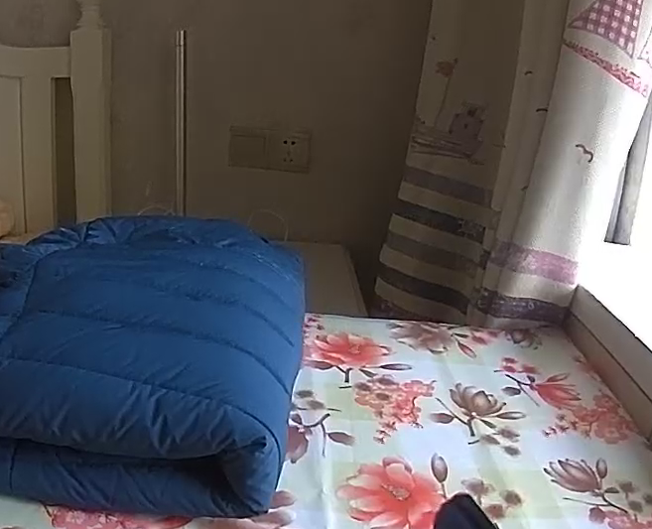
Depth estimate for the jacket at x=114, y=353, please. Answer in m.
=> 0.327 meters, roughly.
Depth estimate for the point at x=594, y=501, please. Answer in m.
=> 0.390 meters, roughly.
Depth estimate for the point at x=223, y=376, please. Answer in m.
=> 0.331 meters, roughly.
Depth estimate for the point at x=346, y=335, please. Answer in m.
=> 0.572 meters, roughly.
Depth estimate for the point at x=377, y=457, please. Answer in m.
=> 0.414 meters, roughly.
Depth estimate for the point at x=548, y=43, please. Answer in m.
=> 0.595 meters, roughly.
